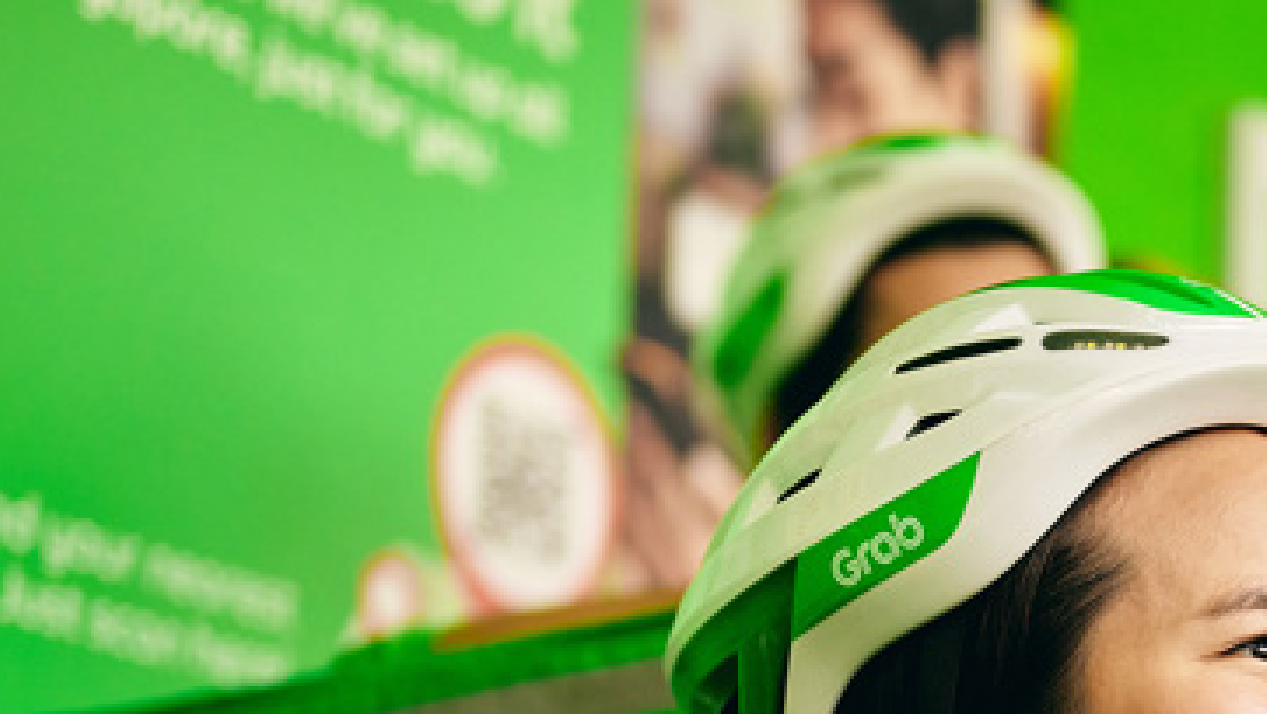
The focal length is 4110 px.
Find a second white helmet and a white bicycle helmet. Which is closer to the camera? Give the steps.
Second white helmet: at (852, 246), depth ≈ 216.3 cm
White bicycle helmet: at (971, 488), depth ≈ 149.0 cm
Comparison: 149.0 < 216.3
Closer to the camera: white bicycle helmet
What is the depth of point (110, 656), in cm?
220.5
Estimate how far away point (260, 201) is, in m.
2.310
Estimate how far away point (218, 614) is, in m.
2.280
